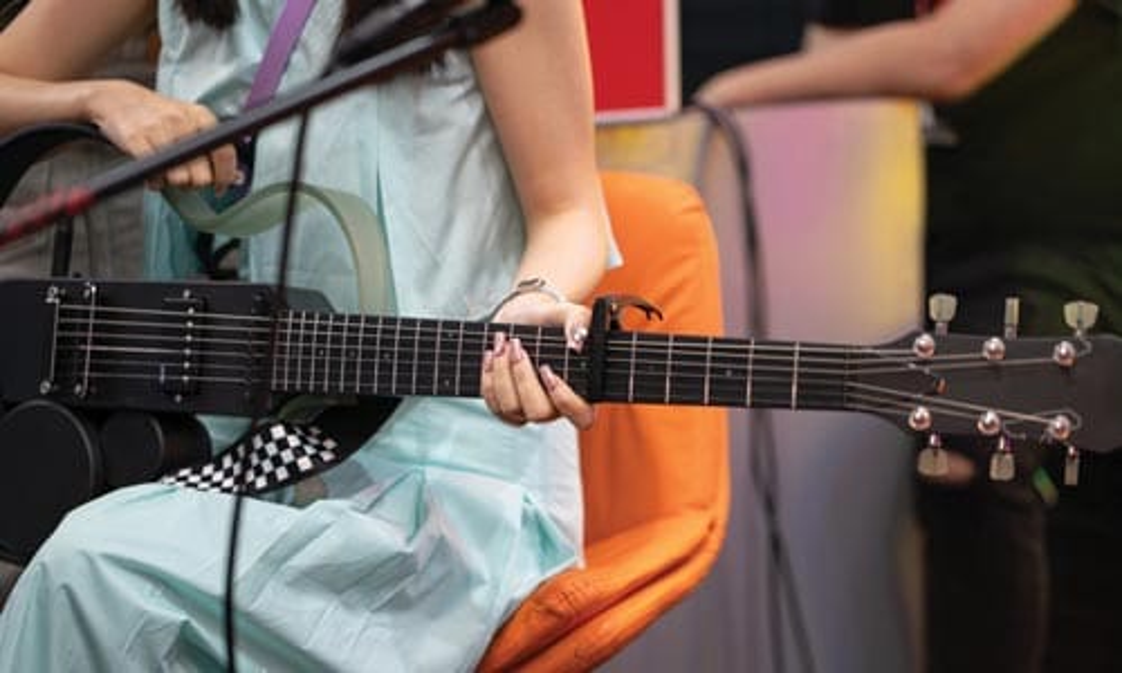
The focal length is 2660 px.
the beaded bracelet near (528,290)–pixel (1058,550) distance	0.6 metres
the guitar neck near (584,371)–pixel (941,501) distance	0.6 metres
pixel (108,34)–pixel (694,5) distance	0.6 metres
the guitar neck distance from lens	2.1 metres
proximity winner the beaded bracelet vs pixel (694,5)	the beaded bracelet
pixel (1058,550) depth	2.5 metres
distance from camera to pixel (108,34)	2.6 metres
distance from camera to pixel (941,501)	2.5 metres
